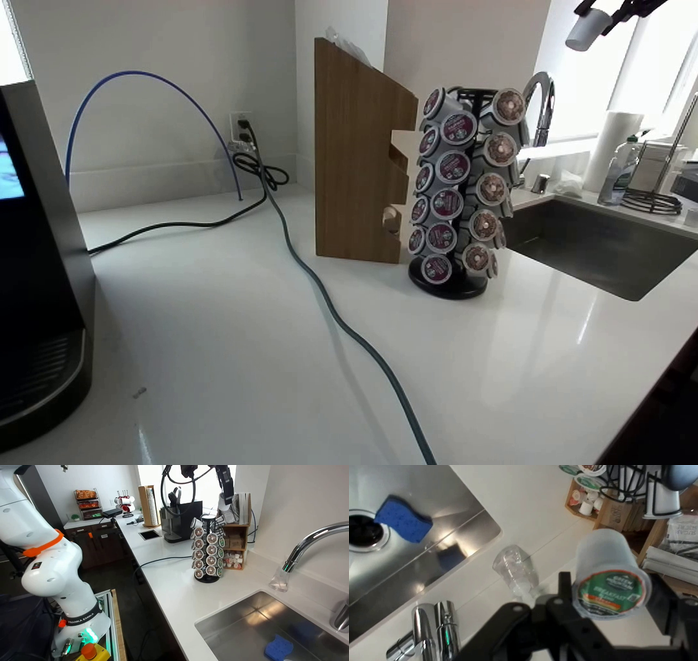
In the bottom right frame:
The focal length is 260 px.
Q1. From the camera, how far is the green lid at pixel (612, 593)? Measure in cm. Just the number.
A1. 14.7

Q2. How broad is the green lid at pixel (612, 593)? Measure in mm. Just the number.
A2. 39

